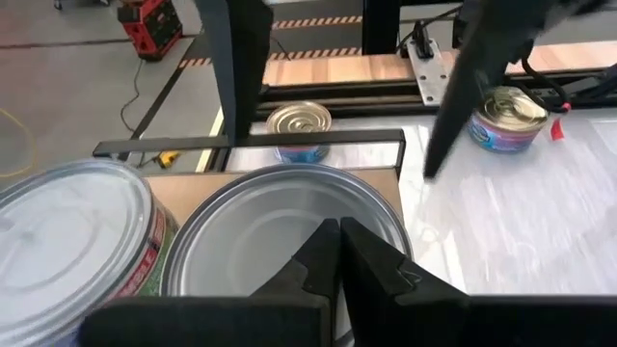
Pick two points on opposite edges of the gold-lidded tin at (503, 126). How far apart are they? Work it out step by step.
True size: about 8.4 cm
Edges: (487, 148), (527, 96)
Size in the image = sqrt((527 - 487)^2 + (148 - 96)^2) = 66 px
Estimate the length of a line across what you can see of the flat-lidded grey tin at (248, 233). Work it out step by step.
True size: about 8.0 cm
Edges: (168, 253), (384, 200)
Size in the image = sqrt((384 - 168)^2 + (253 - 200)^2) = 222 px
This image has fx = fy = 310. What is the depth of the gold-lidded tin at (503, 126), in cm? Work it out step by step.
Depth = focal length * true size / size in the image = 310 * 8.4 / 66 = 39.5 cm
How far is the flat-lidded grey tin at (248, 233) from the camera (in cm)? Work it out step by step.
Depth = focal length * true size / size in the image = 310 * 8.0 / 222 = 11.2 cm
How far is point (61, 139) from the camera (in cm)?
194.7
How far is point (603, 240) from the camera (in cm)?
30.6
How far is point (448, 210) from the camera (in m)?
0.35
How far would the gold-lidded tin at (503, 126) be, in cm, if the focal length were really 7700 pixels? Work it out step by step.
Depth = focal length * true size / size in the image = 7700 * 8.4 / 66 = 980.0 cm
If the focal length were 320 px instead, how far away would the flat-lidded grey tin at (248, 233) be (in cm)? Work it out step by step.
Depth = focal length * true size / size in the image = 320 * 8.0 / 222 = 11.5 cm
